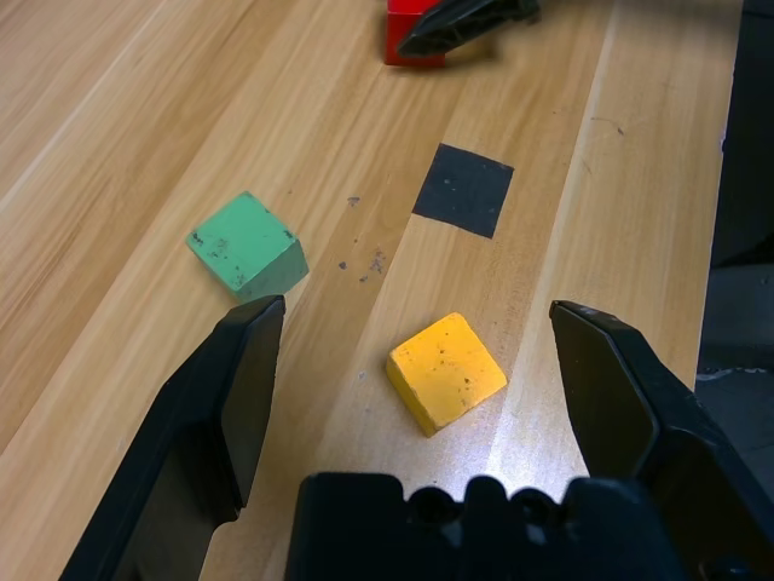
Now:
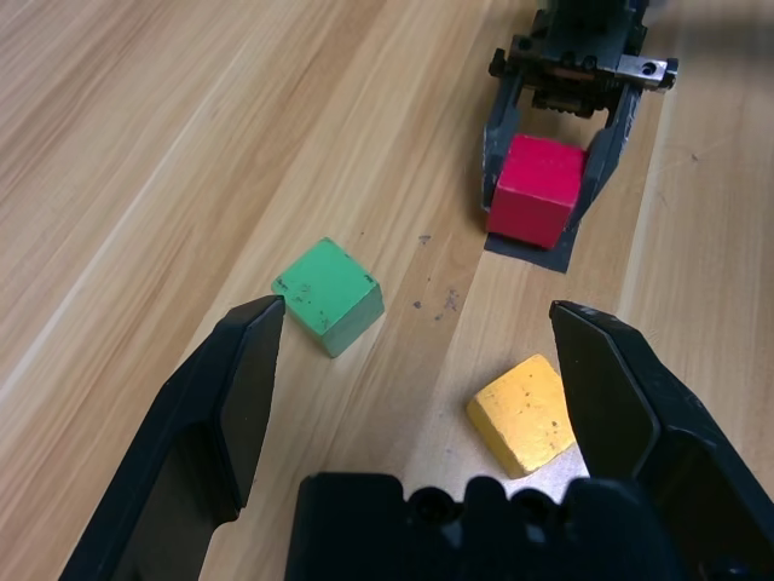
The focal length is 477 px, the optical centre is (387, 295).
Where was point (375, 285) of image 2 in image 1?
[294, 241]
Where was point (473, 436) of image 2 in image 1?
[392, 396]
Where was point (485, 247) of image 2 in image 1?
[413, 210]
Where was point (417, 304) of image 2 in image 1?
[343, 265]
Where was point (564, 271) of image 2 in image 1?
[490, 236]
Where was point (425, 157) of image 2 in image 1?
[358, 118]
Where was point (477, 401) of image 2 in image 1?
[392, 358]
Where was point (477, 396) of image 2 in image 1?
[392, 353]
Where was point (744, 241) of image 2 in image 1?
[660, 213]
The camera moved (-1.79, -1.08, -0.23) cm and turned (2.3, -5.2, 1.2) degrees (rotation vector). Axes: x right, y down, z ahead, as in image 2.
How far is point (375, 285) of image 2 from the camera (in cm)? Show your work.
Match in image 1: (294, 241)
Lens distortion: small
With the camera's turn undone = (294, 241) rotated by (-2.3, 5.2, -1.2) degrees = (338, 262)
Parallax in x = 338 - 375 = -37 px
Pixels from centre = 338 - 387 = -49 px
Depth = (focal length * move right - pixels from centre * move ahead) / parallax = (477 * (-1.79) - (-49) * (-0.23)) / (-37) = (-853.83 - 11.27) / (-37) = -865.1 / (-37) = 23.4 cm
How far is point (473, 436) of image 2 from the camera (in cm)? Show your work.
Match in image 1: (392, 396)
Lens distortion: small
With the camera's turn undone = (392, 396) rotated by (-2.3, 5.2, -1.2) degrees = (438, 416)
Parallax in x = 438 - 473 = -35 px
Pixels from centre = 438 - 387 = 51 px
Depth = (focal length * move right - pixels from centre * move ahead) / parallax = (477 * (-1.79) - 51 * (-0.23)) / (-35) = (-853.83 - (-11.73)) / (-35) = -842.1 / (-35) = 24.1 cm
